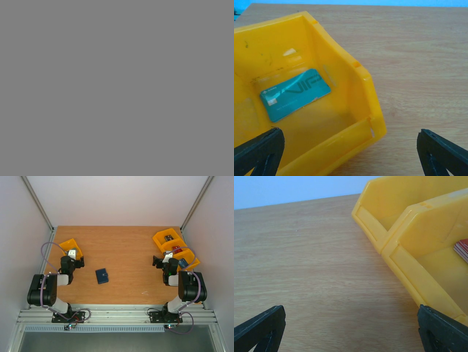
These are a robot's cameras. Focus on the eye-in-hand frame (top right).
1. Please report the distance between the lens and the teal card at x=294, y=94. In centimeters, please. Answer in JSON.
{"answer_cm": 19.9}
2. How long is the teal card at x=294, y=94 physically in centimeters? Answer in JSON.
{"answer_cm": 8.5}
